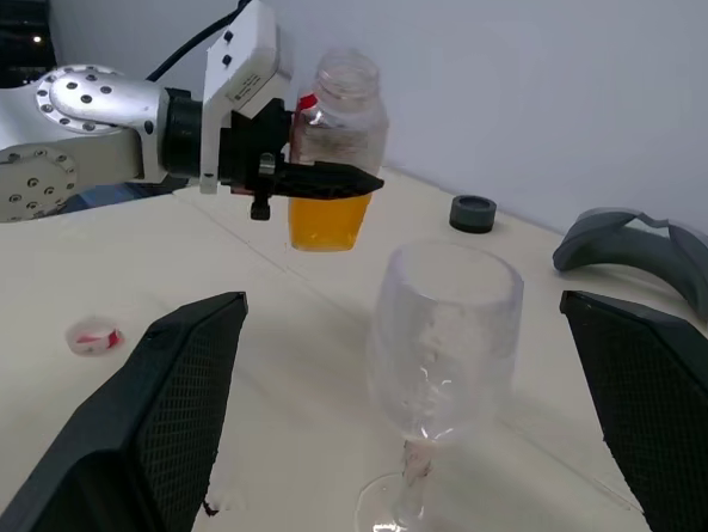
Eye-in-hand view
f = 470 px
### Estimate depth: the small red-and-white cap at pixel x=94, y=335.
40.8 centimeters

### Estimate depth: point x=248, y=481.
30.0 centimeters

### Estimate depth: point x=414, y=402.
21.5 centimeters

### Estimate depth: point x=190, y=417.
7.2 centimeters

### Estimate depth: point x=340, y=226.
35.1 centimeters

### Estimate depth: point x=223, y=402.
8.9 centimeters

